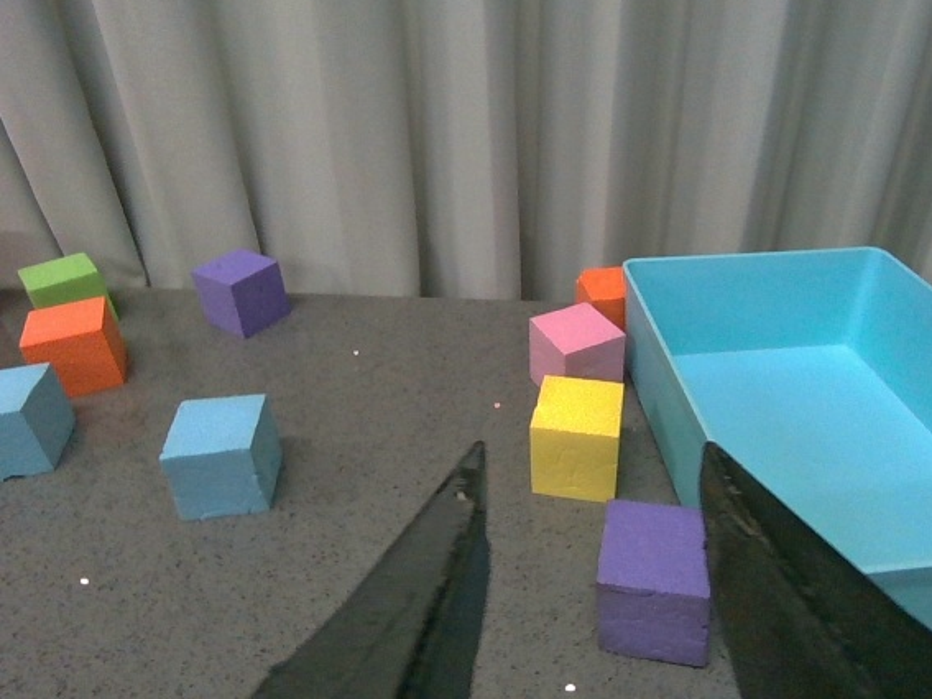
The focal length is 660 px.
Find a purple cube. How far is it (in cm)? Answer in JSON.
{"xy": [651, 592], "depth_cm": 33.0}
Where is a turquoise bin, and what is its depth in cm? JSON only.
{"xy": [890, 418], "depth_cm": 52.8}
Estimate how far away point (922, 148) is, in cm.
65.0
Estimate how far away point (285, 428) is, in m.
0.527
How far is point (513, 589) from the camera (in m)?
0.397
